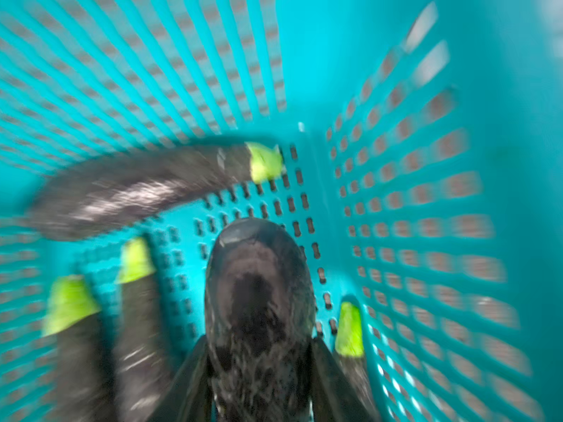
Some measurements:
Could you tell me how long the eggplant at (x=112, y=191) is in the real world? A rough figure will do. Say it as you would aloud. fourteen centimetres
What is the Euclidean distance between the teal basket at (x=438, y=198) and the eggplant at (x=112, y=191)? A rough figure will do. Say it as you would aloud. fifteen centimetres
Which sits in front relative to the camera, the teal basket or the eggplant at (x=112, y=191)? the teal basket
